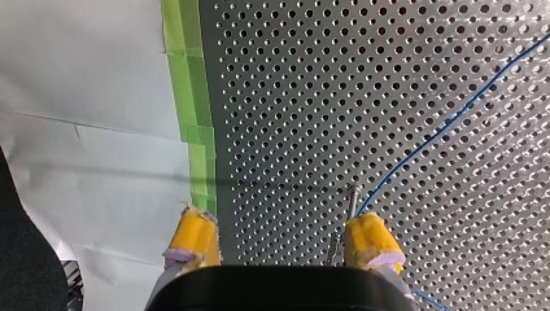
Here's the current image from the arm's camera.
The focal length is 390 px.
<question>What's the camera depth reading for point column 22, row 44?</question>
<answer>22.2 inches</answer>
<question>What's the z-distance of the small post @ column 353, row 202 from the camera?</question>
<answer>19.2 inches</answer>
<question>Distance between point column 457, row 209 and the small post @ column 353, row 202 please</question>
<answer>5.1 inches</answer>
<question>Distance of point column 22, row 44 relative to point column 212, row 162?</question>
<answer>12.7 inches</answer>
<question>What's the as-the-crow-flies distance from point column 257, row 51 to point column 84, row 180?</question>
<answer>14.7 inches</answer>
